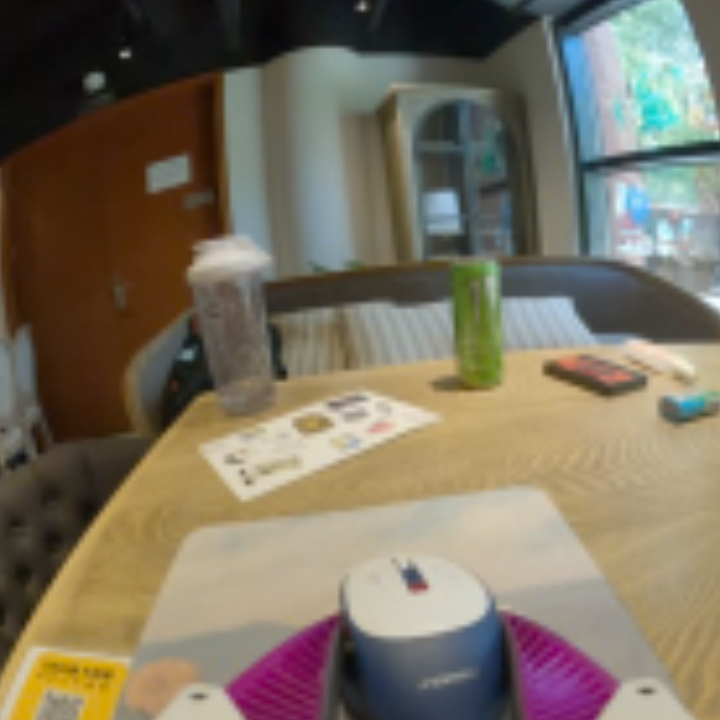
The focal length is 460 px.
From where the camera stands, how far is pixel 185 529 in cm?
31.5

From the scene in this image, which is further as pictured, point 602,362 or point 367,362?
point 367,362

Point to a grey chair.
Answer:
(13,519)

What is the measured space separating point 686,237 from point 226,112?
2844 millimetres

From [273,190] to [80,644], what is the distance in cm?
298.8

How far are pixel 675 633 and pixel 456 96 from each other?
292.6 centimetres

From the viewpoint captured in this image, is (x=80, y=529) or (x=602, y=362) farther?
(x=80, y=529)

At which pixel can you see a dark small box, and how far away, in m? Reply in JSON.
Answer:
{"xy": [602, 373], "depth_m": 0.492}

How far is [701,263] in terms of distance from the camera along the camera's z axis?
5.061 ft

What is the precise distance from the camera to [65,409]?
2.937 m

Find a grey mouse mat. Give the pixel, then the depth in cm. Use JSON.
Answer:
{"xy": [289, 566], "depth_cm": 25.7}

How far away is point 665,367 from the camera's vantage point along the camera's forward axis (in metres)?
0.510

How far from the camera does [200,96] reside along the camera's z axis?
273.7 cm

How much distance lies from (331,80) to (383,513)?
10.328 feet

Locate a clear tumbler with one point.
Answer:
(237, 320)

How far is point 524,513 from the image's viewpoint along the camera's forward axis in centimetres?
27.2

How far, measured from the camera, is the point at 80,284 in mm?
2822

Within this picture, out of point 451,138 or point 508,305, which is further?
point 451,138

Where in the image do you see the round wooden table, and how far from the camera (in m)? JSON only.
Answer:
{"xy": [717, 519], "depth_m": 0.221}

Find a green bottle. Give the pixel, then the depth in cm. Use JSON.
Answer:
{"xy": [477, 320], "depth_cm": 51.3}

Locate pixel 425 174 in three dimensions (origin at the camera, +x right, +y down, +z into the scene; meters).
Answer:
(0.352, -1.120, 2.549)

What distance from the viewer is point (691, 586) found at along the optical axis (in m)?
0.174

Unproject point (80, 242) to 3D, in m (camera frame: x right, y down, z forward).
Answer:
(-2.033, -0.952, 2.769)
